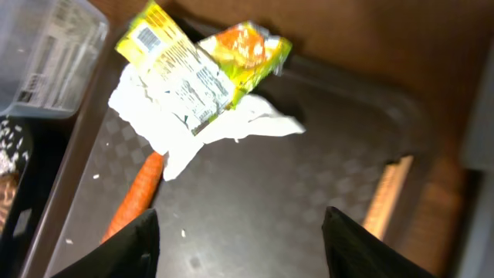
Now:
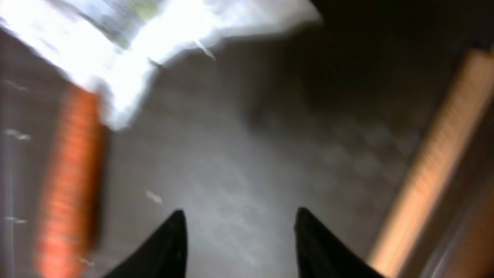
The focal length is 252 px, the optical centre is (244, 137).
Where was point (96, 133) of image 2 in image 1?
[156, 180]
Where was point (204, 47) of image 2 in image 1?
[236, 138]
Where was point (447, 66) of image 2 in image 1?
[376, 167]
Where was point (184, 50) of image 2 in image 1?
[224, 138]
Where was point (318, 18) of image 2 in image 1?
[303, 132]
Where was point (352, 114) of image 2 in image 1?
[321, 190]
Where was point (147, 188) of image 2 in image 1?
[178, 224]
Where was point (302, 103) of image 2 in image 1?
[291, 178]
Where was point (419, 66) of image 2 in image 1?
[361, 165]
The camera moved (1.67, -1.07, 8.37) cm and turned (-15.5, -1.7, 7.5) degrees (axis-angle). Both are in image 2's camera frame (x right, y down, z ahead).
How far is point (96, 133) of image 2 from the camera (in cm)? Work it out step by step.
In image 1: (156, 180)
Lens distortion: small
Corrected for the turn = (156, 180) rotated by (15.5, 1.7, -7.5) degrees = (167, 122)
Shift in x = 167 - 96 = 71 px
Pixels from centre = 167 - 244 = -77 px
Depth = (focal length · move right - pixels from centre · move ahead) / shift = (252 · 1.67 - (-77) · 8.37) / 71 = (420.84 - (-644.49)) / 71 = 1065.33 / 71 = 15.0 cm
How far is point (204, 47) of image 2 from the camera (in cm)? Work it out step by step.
In image 1: (236, 138)
Lens distortion: small
Corrected for the turn = (236, 138) rotated by (15.5, 1.7, -7.5) degrees = (239, 69)
Shift in x = 239 - 204 = 35 px
Pixels from centre = 239 - 244 = -5 px
Depth = (focal length · move right - pixels from centre · move ahead) / shift = (252 · 1.67 - (-5) · 8.37) / 35 = (420.84 - (-41.85)) / 35 = 462.69 / 35 = 13.2 cm
